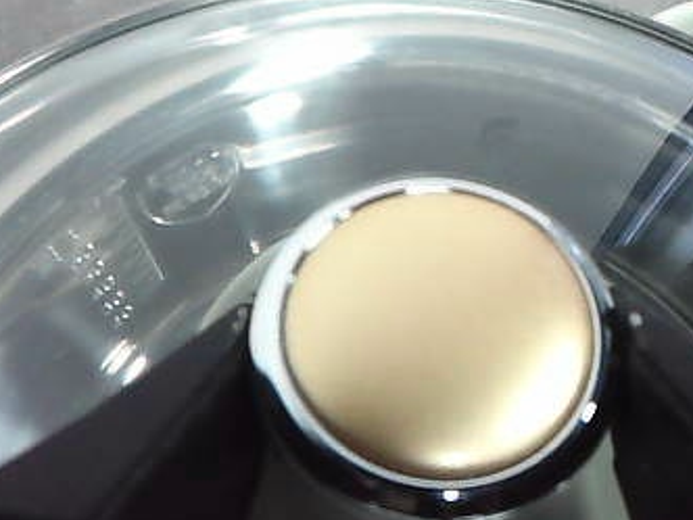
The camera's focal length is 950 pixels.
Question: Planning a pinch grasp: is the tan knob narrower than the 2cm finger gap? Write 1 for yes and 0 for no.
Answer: 0

